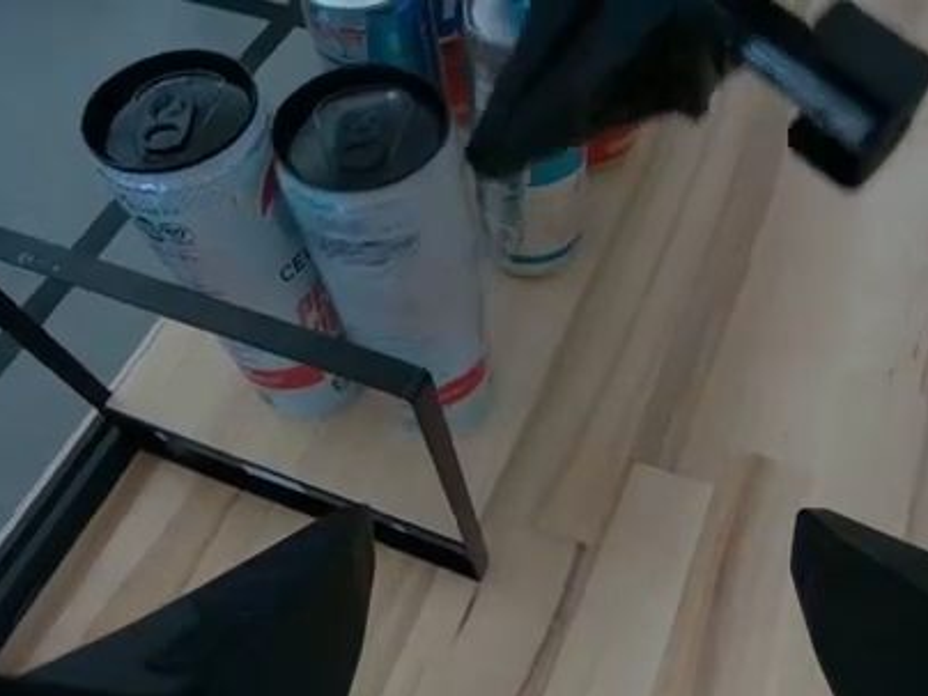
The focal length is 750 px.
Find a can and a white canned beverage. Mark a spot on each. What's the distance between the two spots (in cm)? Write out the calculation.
Can: pixel (364, 129), depth ≈ 22.3 cm
White canned beverage: pixel (175, 134), depth ≈ 22.5 cm
Gap across the image ≈ 5.8 cm
Depth gap = 22.5 − 22.3 = 0.2 cm
Straight-line distance = √(gap across the image² + depth gap²) = √(5.8² + 0.2²) = 5.8 cm
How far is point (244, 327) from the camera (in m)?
0.212
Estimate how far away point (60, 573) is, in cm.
36.6
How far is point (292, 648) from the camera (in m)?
0.074
